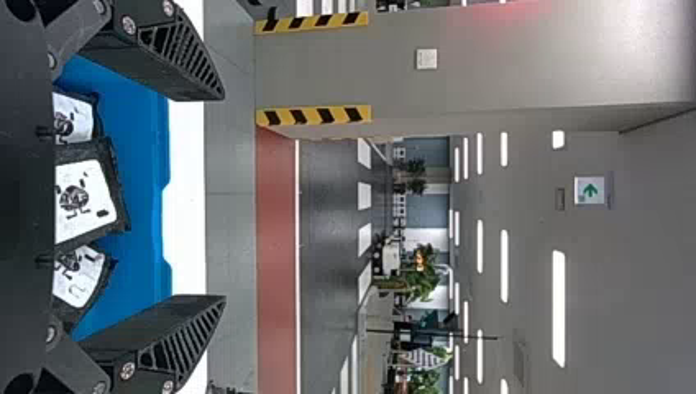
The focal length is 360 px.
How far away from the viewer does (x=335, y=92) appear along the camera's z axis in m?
2.357

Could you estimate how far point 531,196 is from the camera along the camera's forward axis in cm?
495.0

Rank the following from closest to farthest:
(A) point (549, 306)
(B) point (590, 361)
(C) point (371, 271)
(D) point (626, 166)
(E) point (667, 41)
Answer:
1. (E) point (667, 41)
2. (D) point (626, 166)
3. (B) point (590, 361)
4. (A) point (549, 306)
5. (C) point (371, 271)

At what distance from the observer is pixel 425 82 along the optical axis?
7.396 ft

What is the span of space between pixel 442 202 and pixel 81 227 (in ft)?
31.553

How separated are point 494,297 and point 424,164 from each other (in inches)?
157.07

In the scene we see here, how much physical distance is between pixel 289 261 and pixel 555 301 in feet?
9.835

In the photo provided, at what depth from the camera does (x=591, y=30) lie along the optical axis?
2087 mm

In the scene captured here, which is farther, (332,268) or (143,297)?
(332,268)

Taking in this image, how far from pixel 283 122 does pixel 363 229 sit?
538.3 centimetres

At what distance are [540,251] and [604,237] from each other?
1.613 meters

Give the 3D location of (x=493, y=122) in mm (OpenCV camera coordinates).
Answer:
(995, -522, 2533)

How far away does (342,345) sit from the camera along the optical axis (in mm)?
5355

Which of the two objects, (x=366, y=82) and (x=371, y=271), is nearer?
(x=366, y=82)

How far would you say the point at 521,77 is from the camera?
2.152 meters

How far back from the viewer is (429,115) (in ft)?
7.498

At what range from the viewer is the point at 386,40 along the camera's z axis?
2.303 metres

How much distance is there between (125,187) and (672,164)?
2.929 metres

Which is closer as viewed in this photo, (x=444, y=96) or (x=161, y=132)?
(x=161, y=132)

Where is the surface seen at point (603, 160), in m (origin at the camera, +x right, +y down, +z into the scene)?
(2.152, -0.305, 3.048)

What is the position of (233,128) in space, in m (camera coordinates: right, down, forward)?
(-0.733, -0.408, 2.178)

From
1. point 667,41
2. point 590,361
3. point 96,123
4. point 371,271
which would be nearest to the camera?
point 96,123

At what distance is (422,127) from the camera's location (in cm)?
266.7
